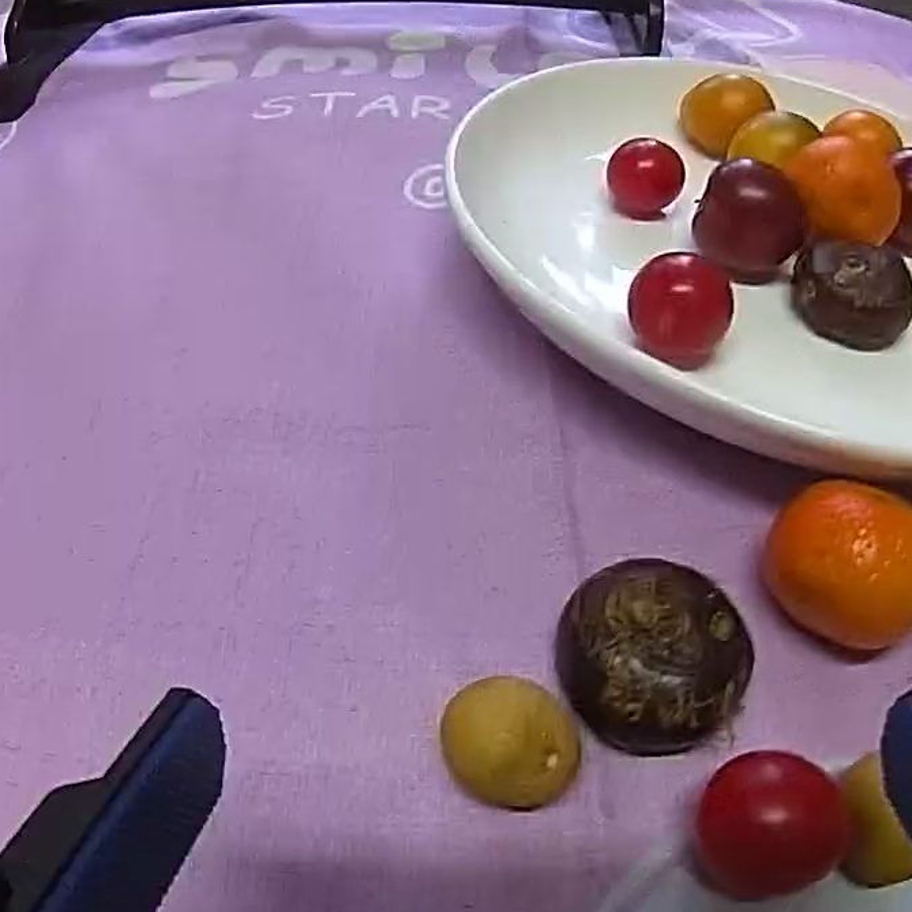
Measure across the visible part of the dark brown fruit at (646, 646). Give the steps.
True span ≈ 4.2 cm
Opposite edges: (593, 576), (711, 733)
Apparent span = √((711 - 593)² + (733 - 576)²) = 196 px
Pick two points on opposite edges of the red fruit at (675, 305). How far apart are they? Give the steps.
True span ≈ 3.0 cm
Opposite edges: (630, 286), (727, 327)
Apparent span = √((727 - 630)² + (327 - 286)²) = 105 px
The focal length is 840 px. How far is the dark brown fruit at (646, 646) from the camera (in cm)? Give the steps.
Depth = focal length · true span / apparent span = 840 · 4.2 / 196 = 18.0 cm
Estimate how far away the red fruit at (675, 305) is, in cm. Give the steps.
Depth = focal length · true span / apparent span = 840 · 3.0 / 105 = 24.0 cm
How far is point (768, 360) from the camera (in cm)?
25.2
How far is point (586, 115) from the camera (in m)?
0.329
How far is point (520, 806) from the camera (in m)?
0.156
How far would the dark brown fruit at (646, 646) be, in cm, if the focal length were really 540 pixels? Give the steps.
Depth = focal length · true span / apparent span = 540 · 4.2 / 196 = 11.6 cm
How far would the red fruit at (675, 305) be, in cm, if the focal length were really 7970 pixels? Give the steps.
Depth = focal length · true span / apparent span = 7970 · 3.0 / 105 = 227.7 cm
